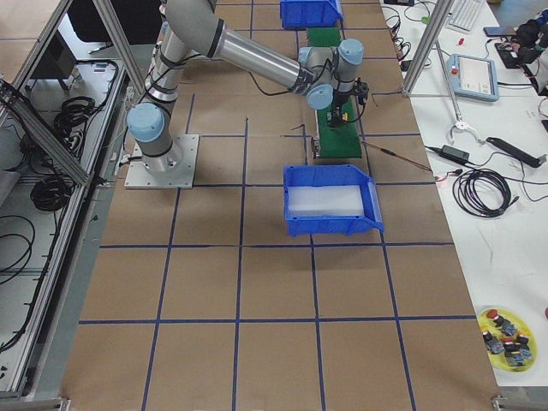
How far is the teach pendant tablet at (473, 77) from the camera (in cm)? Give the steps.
Edge pixels: (450, 77), (496, 77)
Real size ~ 21.9 cm
Size in pixels = 496 - 450 = 46 px
Focal length ~ 320 px
Depth = focal length * real size / size in pixels = 320 * 21.9 / 46 = 152.3 cm
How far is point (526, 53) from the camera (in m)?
1.537
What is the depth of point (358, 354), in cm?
89.7
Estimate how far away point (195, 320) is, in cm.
95.0
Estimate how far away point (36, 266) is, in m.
1.706
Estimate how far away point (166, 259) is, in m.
1.041
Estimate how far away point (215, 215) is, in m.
1.121
